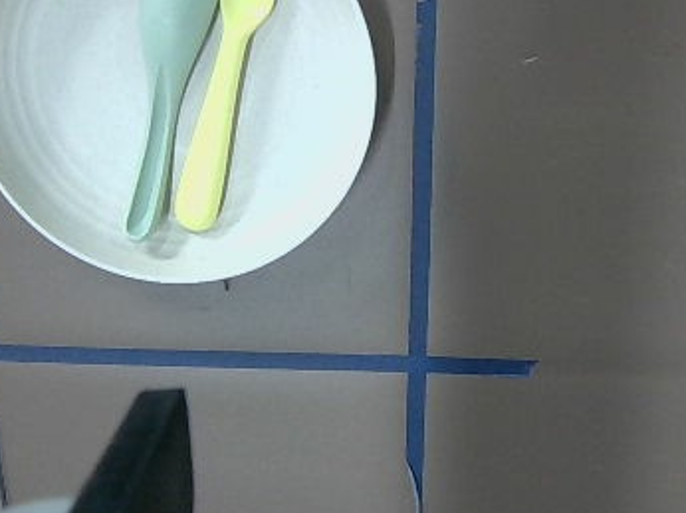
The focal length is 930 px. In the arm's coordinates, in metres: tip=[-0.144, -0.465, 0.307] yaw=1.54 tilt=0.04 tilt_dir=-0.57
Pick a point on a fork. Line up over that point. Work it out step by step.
Fork: at (225, 80)
Spot straight below the gripper: (448, 113)
Error right in the image ≈ -0.109 m
Error up in the image ≈ 0.020 m
Image right, in the arm's axes = (cos(yaw), sin(yaw)) = (cos(1.54), sin(1.54)) = (0.031, 1.000)
Image up, in the arm's axes = (-sin(yaw), cos(yaw)) = (-1.000, 0.031)
Move = error right * image right + error up * image up = -0.109 * (0.031, 1.000) + 0.020 * (-1.000, 0.031) = (-0.023, -0.108) m
Target = tip + move = (-0.144, -0.465) + (-0.023, -0.108) = (-0.167, -0.573) m
Distance to move = sqrt((-0.023)^2 + (-0.108)^2) = 0.110 m
Already lined up (within 0.02 m)? 0.110 >= 0.02, so no
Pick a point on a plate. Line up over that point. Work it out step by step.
Plate: at (46, 88)
Spot straight below the gripper: (448, 113)
Error right in the image ≈ -0.201 m
Error up in the image ≈ 0.017 m
Image right, in the arm's axes = (cos(yaw), sin(yaw)) = (cos(1.54), sin(1.54)) = (0.031, 1.000)
Image up, in the arm's axes = (-sin(yaw), cos(yaw)) = (-1.000, 0.031)
Move = error right * image right + error up * image up = -0.201 * (0.031, 1.000) + 0.017 * (-1.000, 0.031) = (-0.023, -0.200) m
Target = tip + move = (-0.144, -0.465) + (-0.023, -0.200) = (-0.167, -0.665) m
Distance to move = sqrt((-0.023)^2 + (-0.200)^2) = 0.201 m
Already lined up (within 0.02 m)? 0.201 >= 0.02, so no
